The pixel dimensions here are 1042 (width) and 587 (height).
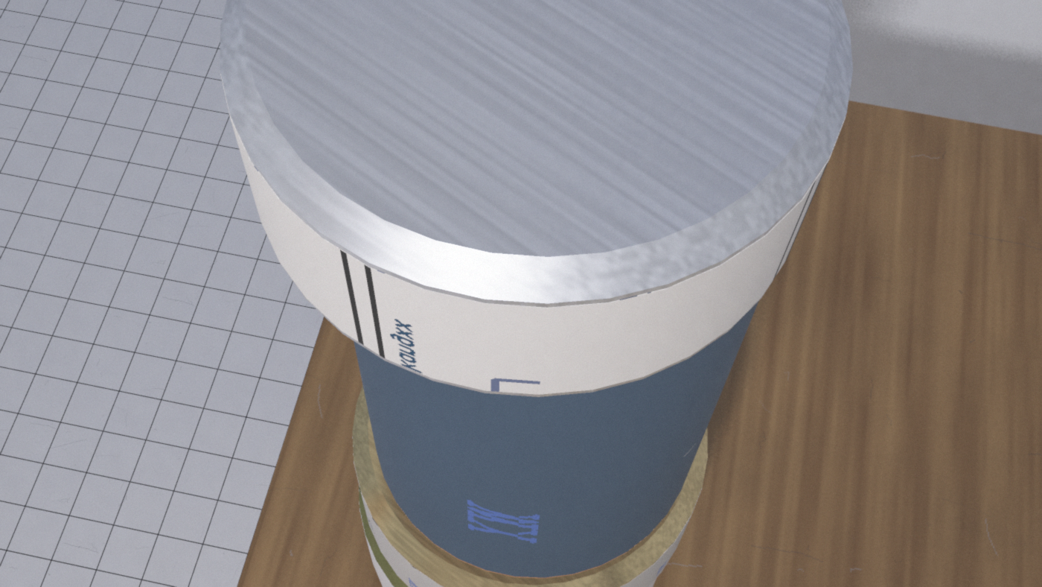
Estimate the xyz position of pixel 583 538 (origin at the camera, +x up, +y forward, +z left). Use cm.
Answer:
(-4.9, 24.7, -1.3)

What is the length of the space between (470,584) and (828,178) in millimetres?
207

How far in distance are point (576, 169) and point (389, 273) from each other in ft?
0.09

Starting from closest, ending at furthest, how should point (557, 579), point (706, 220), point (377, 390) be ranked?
point (706, 220), point (377, 390), point (557, 579)

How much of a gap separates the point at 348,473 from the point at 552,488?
0.495ft

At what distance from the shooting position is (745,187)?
0.15 m

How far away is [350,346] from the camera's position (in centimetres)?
37.6

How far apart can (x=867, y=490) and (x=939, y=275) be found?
0.08m

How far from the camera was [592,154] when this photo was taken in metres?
0.15

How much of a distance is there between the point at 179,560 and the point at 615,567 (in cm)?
84.8

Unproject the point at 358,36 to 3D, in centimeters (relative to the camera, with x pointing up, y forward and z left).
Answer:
(3.3, 15.9, 2.1)

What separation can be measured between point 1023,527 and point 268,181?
0.918 ft

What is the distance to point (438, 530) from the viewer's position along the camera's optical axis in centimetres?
25.9

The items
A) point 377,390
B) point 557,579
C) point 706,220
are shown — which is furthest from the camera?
point 557,579

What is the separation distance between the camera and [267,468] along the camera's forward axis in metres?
1.09

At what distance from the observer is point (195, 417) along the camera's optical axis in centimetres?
110.9

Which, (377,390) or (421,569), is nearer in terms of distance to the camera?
(377,390)

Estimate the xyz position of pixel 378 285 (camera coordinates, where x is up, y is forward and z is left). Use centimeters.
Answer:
(0.1, 15.1, 1.8)

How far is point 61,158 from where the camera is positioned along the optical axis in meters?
1.24

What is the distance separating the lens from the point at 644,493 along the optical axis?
23.7 centimetres

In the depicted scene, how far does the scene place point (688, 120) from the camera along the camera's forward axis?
0.15m

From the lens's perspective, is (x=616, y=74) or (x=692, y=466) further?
(x=692, y=466)
